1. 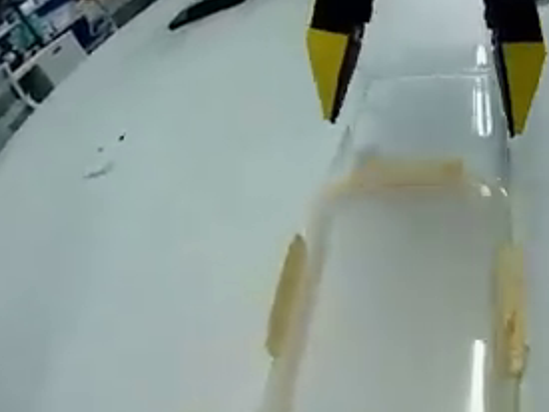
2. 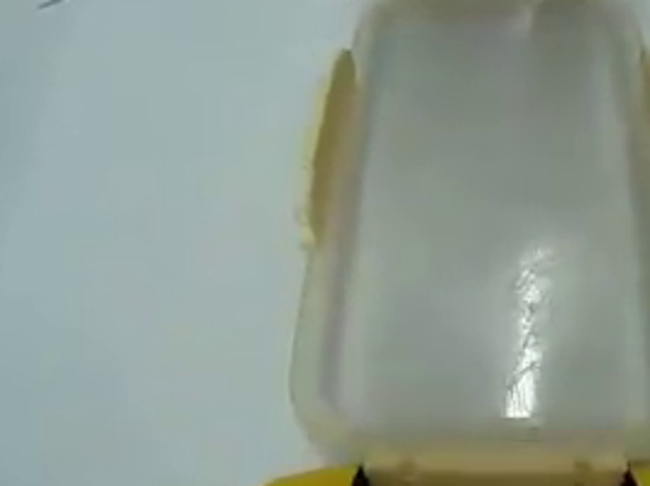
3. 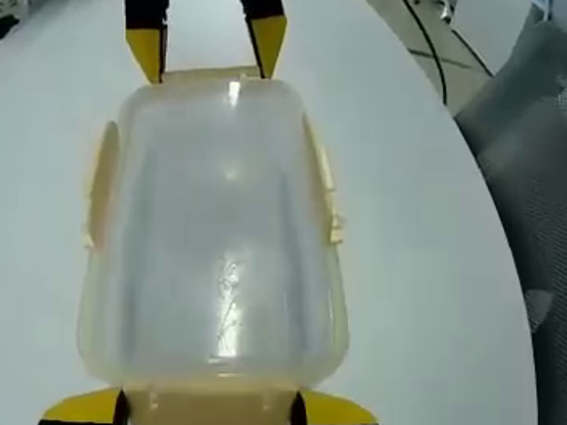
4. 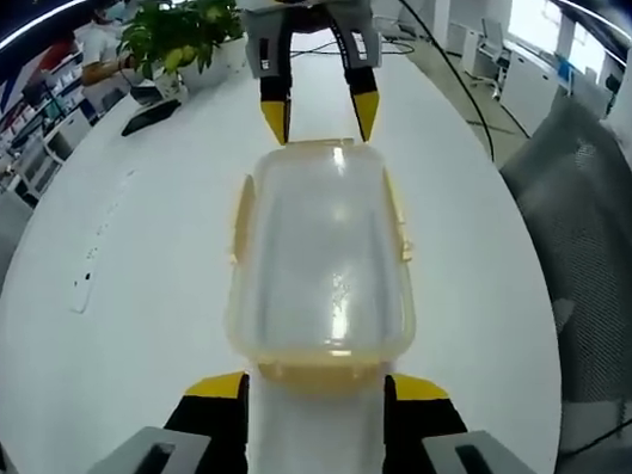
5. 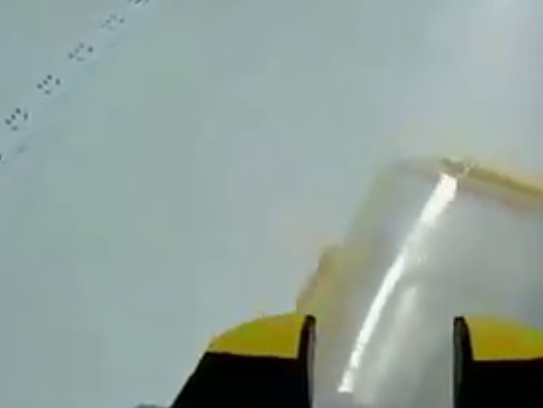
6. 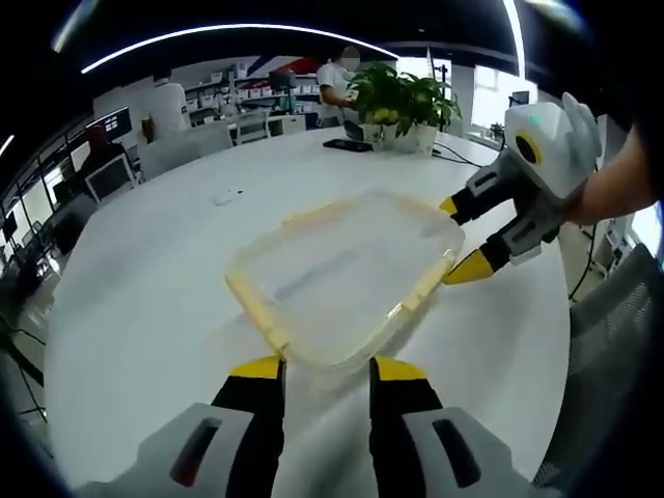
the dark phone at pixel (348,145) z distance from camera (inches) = 26.1
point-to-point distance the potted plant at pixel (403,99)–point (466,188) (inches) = 21.6
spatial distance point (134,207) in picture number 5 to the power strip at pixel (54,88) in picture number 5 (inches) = 6.0
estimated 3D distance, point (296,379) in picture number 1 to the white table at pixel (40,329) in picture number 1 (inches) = 9.5
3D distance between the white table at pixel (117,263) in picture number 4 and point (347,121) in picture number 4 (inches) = 15.1
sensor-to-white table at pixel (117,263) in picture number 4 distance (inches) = 10.0
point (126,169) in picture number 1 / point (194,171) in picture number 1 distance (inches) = 4.1
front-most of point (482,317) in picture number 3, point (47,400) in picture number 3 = point (47,400) in picture number 3
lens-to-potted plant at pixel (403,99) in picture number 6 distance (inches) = 20.5
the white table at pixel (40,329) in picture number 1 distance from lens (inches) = 12.0
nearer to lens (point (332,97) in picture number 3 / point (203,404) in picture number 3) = point (203,404) in picture number 3
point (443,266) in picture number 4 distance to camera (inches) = 8.5
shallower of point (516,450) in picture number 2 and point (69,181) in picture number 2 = point (516,450) in picture number 2
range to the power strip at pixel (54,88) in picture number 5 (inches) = 12.6
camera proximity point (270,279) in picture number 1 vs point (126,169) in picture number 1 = point (270,279) in picture number 1
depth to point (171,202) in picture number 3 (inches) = 7.9
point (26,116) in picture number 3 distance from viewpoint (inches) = 10.3
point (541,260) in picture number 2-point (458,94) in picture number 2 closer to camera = point (541,260) in picture number 2
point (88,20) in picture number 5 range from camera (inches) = 14.3
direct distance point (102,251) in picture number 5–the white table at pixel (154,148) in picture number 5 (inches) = 3.1
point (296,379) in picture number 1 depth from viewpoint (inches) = 7.3
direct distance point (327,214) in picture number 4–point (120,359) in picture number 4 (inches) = 10.5
